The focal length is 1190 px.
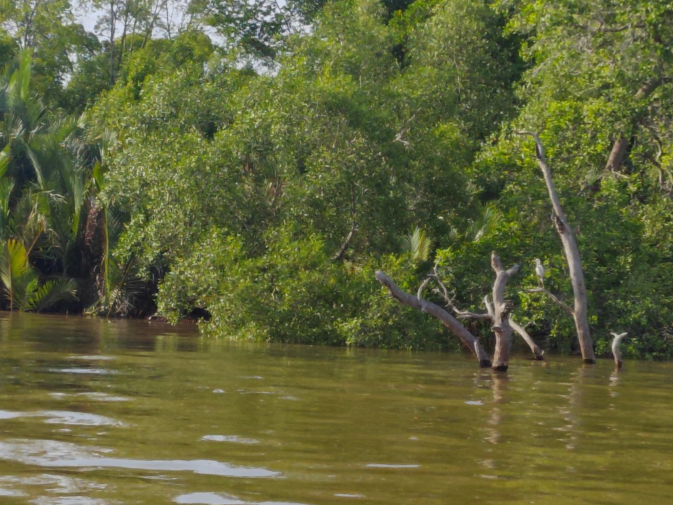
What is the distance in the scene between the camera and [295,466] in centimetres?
594

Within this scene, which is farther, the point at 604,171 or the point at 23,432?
the point at 604,171

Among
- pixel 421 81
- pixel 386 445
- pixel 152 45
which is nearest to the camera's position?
pixel 386 445

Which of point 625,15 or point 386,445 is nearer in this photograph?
point 386,445

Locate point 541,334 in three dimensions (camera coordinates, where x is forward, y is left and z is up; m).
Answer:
(21.09, -3.63, -1.44)

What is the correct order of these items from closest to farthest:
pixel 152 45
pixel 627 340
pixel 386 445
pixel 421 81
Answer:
1. pixel 386 445
2. pixel 627 340
3. pixel 421 81
4. pixel 152 45

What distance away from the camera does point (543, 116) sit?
21870 millimetres

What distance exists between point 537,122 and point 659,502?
680 inches

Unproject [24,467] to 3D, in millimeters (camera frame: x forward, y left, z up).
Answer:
(5653, 1476, -1012)

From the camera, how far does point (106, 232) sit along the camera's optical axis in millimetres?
25766

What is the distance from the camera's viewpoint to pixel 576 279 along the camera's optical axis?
16.5 m

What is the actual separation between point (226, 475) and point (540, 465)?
1.70 meters

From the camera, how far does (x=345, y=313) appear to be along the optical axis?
19.4 metres

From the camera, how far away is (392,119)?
21804 mm

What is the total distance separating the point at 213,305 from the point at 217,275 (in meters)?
0.52

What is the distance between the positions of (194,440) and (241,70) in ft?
79.9

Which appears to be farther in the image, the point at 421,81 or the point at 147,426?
the point at 421,81

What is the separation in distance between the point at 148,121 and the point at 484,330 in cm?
832

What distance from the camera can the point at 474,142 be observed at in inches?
978

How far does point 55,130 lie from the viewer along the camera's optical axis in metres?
28.6

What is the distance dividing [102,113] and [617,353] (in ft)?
58.0

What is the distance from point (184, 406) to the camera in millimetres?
8713

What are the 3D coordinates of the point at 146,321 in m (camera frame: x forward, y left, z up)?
(25.65, 4.10, -1.48)
